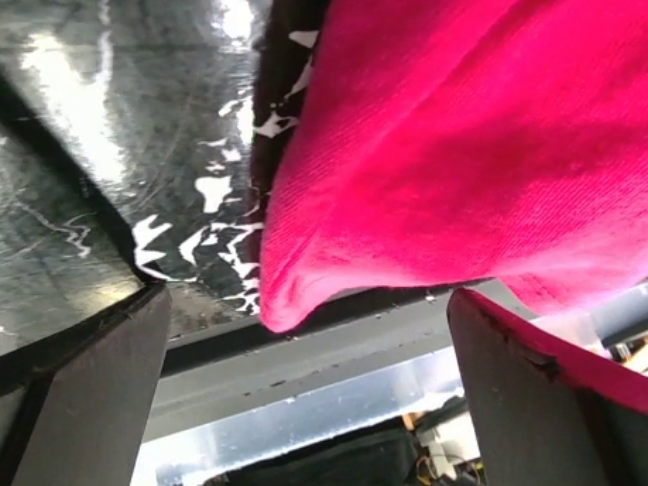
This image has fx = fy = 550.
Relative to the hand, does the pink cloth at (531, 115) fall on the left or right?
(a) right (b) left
(a) right
